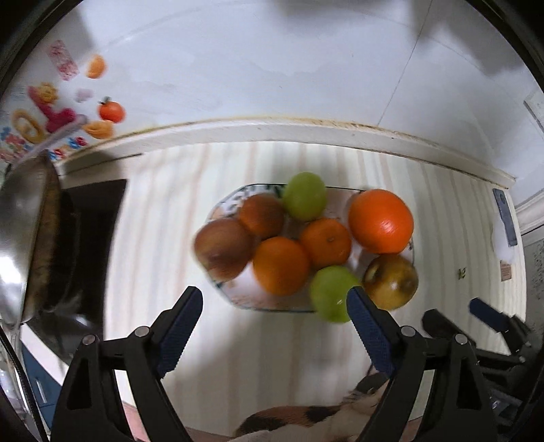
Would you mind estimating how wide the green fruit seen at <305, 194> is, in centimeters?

Probably around 5.0 cm.

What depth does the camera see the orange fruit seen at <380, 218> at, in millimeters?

Close to 205 mm.

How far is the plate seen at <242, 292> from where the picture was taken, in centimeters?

23.8 cm.

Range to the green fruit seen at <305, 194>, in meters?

Roughly 0.221 m from the viewpoint.

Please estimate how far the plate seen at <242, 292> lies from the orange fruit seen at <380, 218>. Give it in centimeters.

About 17.8 cm, straight-line.

